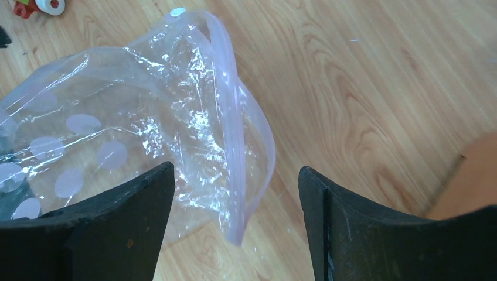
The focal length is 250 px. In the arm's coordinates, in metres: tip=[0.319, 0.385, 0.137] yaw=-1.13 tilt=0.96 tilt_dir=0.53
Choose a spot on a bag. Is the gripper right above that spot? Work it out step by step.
Bag: at (116, 110)
Spot straight below the gripper: (243, 167)
Gap right in the image ~ -0.159 m
Gap up in the image ~ 0.062 m
Image right, in the arm's axes = (cos(yaw), sin(yaw)) = (cos(-1.13), sin(-1.13)) = (0.427, -0.904)
Image up, in the arm's axes = (-sin(yaw), cos(yaw)) = (0.904, 0.427)
Move = gap right * image right + gap up * image up = -0.159 * (0.427, -0.904) + 0.062 * (0.904, 0.427) = (-0.012, 0.170) m
Target = tip + move = (0.319, 0.385) + (-0.012, 0.170) = (0.307, 0.555) m
Length of the move = sqrt((-0.012)**2 + 0.170**2) = 0.170 m
Lined up (within 0.02 m)? 0.170 >= 0.02, so no
